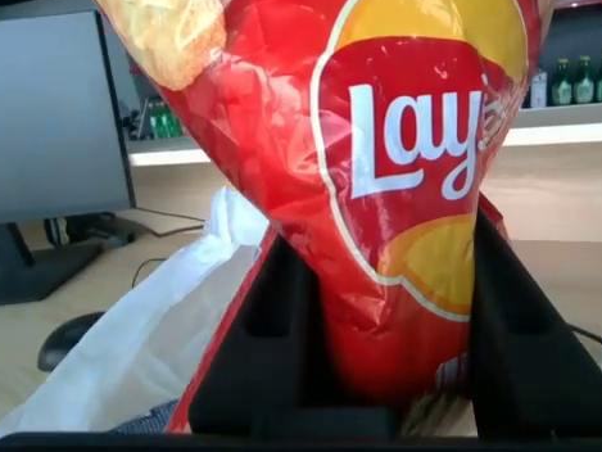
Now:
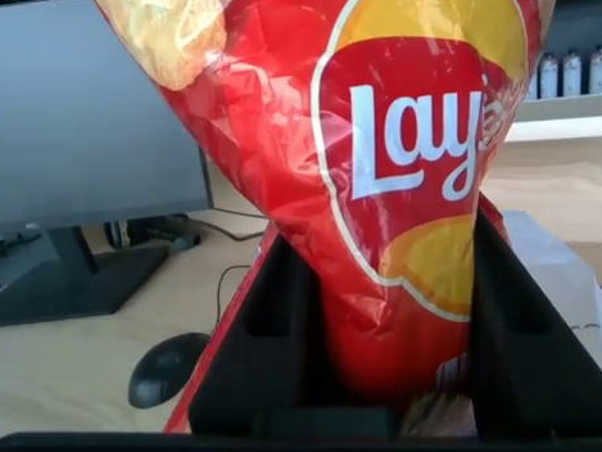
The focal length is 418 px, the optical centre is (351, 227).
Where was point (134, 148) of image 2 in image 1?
[62, 152]
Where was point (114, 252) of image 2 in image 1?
[53, 249]
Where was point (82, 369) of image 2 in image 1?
[3, 345]
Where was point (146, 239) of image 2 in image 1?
[86, 237]
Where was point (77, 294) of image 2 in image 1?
[10, 284]
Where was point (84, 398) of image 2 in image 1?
out of view
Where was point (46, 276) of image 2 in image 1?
out of view
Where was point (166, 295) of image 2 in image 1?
[92, 285]
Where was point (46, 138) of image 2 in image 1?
out of view
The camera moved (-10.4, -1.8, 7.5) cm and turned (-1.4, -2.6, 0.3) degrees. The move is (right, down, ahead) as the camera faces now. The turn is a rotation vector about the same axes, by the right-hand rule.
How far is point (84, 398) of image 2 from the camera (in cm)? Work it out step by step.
In image 1: out of view, so can't triangulate
Depth by eye ≈ 37.9 cm
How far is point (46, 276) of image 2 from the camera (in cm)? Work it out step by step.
In image 1: out of view, so can't triangulate
Depth by eye ≈ 62.2 cm
